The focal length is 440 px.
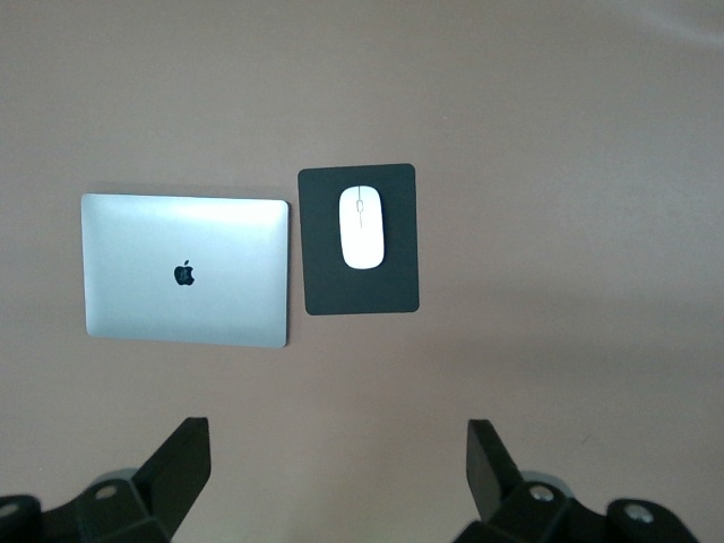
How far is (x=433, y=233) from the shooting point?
2.018 ft

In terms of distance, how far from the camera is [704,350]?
615mm

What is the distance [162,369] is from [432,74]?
0.578 meters

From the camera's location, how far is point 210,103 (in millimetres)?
607

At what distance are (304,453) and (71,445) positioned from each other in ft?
1.212

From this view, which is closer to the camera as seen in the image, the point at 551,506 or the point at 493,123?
the point at 551,506

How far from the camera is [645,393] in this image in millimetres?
627

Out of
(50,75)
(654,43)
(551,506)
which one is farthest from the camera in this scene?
(50,75)

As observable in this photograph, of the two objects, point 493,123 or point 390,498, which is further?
point 390,498

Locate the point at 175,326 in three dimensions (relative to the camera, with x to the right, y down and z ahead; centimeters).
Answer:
(-28.0, 7.4, 64.4)

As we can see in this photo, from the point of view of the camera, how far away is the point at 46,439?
2.241 feet

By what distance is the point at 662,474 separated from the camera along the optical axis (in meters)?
0.641

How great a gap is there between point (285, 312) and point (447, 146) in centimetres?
32.5

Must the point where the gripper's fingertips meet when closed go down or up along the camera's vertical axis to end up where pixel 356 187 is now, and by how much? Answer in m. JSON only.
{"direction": "up", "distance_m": 0.183}

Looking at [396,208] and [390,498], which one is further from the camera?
[390,498]

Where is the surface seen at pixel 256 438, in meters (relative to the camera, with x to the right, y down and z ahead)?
(-0.166, 0.247, 0.665)

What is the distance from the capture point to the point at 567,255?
609 millimetres

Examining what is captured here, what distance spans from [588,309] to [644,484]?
281 millimetres

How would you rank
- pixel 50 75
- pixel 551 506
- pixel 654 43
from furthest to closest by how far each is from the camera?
pixel 50 75, pixel 654 43, pixel 551 506

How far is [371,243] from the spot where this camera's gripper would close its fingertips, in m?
0.450

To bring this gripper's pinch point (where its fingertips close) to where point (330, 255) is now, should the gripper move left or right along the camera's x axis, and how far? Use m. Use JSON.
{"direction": "left", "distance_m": 0.039}

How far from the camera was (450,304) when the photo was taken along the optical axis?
2.053 ft

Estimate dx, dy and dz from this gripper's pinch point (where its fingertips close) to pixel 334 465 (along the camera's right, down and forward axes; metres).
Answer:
(-0.037, 0.225, 0.500)

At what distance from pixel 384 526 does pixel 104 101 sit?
751 millimetres

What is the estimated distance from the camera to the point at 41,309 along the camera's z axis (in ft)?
2.155

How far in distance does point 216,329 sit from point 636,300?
601 mm

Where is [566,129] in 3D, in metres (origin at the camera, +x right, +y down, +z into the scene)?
(0.271, -0.199, 0.589)
